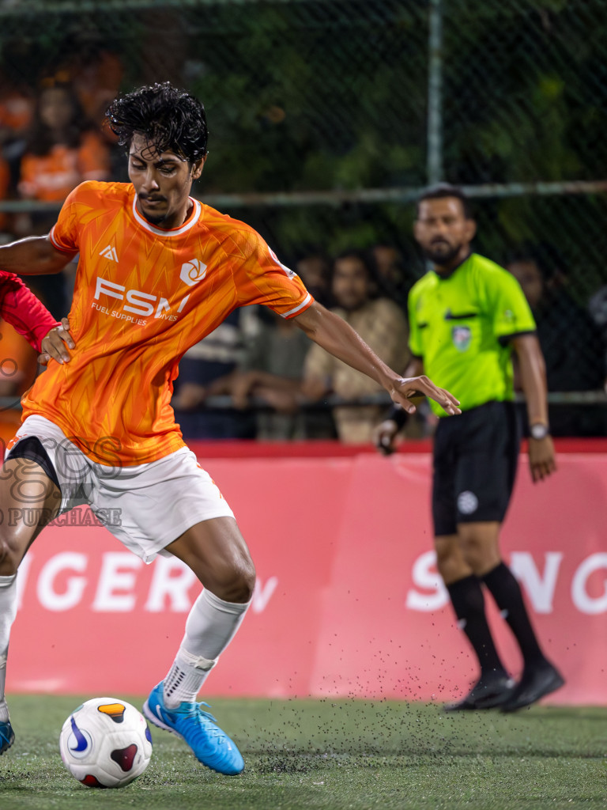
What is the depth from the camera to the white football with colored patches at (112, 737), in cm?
881.2
